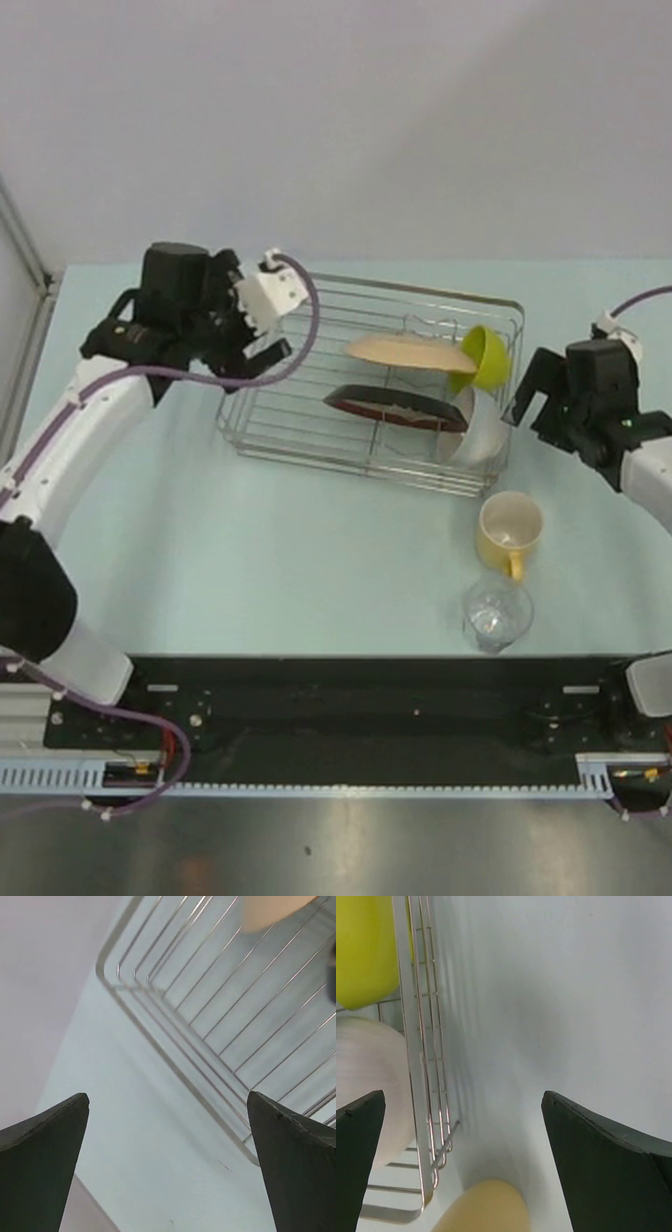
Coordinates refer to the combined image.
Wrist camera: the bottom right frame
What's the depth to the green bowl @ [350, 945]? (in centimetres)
16.2
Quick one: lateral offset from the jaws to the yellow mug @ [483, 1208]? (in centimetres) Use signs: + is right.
+1.5
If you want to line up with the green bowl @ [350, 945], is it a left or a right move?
left
